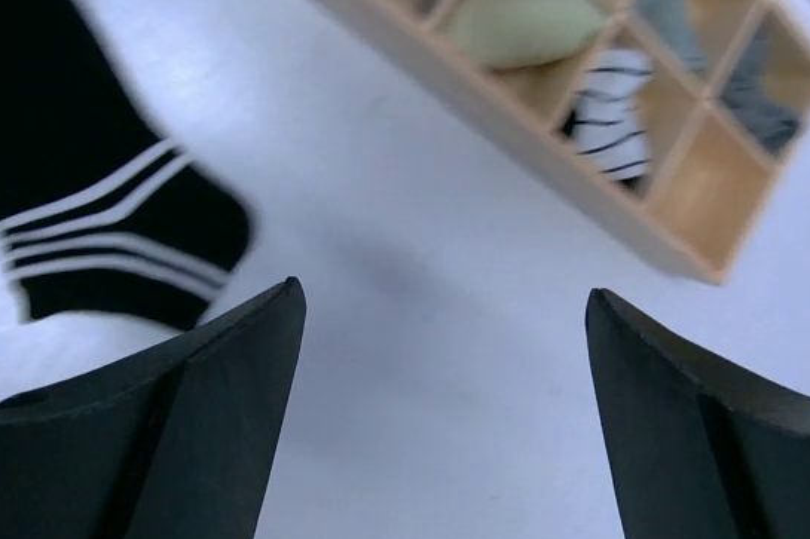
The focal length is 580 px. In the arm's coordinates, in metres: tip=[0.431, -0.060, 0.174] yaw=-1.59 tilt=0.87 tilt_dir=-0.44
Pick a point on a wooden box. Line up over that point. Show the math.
Wooden box: pixel (485, 126)
Where the gripper would land: (314, 231)
Gap right in the picture ≈ 0.089 m
Gap up in the picture ≈ 0.055 m
Picture right, in the arm's axes = (cos(yaw), sin(yaw)) = (cos(-1.59), sin(-1.59)) = (-0.019, -1.000)
Picture up, in the arm's axes = (-sin(yaw), cos(yaw)) = (1.000, -0.019)
Move = gap right * picture right + gap up * picture up = 0.089 * (-0.019, -1.000) + 0.055 * (1.000, -0.019) = (0.053, -0.090) m
Target = tip + move = (0.431, -0.060) + (0.053, -0.090) = (0.484, -0.150) m
Length of the move = sqrt(0.053^2 + (-0.090)^2) = 0.104 m
Lined up already (within 0.02 m)? 0.104 >= 0.02, so no
